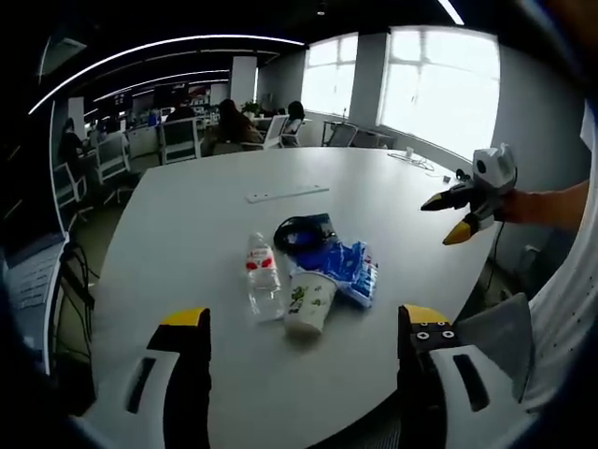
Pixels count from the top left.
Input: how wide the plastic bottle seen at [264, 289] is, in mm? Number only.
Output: 50
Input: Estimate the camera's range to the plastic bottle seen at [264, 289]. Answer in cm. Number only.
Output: 27.8
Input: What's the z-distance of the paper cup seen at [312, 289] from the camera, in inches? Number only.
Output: 10.6
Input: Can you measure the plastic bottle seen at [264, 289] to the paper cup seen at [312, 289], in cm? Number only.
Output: 7.1
